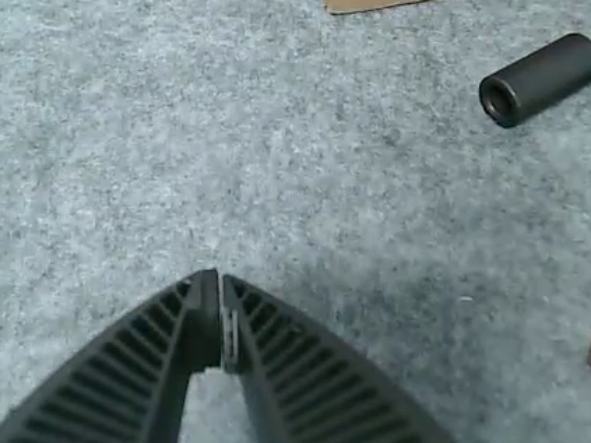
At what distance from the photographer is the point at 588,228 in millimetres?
195

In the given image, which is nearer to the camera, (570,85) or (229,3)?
(570,85)

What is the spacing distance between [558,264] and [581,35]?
0.242 feet

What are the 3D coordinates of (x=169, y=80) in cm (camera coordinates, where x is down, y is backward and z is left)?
(-5.0, -21.7, 4.4)

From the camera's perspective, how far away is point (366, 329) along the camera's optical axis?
0.18m

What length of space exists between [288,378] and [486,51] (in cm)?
16.3

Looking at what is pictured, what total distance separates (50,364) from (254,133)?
9.4 centimetres

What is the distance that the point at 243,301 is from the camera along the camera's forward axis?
0.395 feet

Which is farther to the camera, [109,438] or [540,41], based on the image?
[540,41]

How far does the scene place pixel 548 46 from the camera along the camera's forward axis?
20.3 centimetres

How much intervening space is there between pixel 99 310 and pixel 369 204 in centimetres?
8.7

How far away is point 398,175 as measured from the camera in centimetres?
20.2

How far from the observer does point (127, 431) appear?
0.09 meters

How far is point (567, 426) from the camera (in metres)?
0.17

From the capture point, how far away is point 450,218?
0.20 metres

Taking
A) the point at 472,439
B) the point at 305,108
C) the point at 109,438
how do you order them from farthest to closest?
1. the point at 305,108
2. the point at 472,439
3. the point at 109,438

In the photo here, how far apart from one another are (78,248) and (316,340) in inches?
4.28

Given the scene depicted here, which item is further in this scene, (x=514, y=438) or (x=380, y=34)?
(x=380, y=34)

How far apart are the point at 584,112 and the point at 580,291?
0.06 metres

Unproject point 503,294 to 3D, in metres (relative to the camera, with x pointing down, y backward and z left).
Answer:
(0.021, -0.186, -0.059)

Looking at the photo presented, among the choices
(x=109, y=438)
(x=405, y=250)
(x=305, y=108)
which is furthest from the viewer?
(x=305, y=108)

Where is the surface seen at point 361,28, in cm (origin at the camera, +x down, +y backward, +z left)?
(-7.0, -22.6, -2.4)

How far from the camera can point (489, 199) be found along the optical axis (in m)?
0.20
